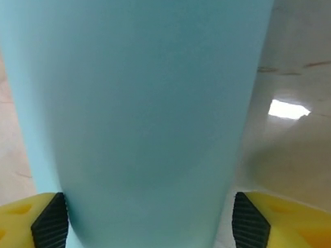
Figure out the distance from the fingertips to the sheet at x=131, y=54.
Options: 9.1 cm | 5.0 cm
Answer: 5.0 cm
